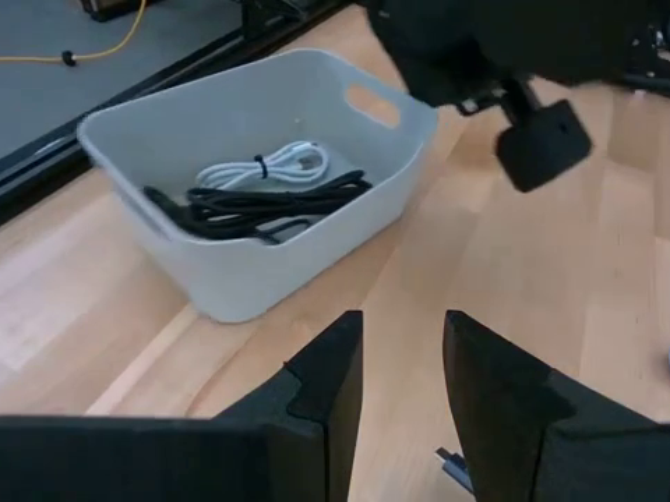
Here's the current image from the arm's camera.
**Does the gap between the lens and the bin at (258, 279) exceed 5 inches? (Y/N)**
Y

**please estimate depth for pixel (179, 214)**
12.2 inches, roughly.

**Estimate the distance from the camera to pixel (59, 223).**
Looks like 13.4 inches.

**Next, the distance between the bin at (258, 279) and pixel (665, 342).**
I get 11.2 inches.

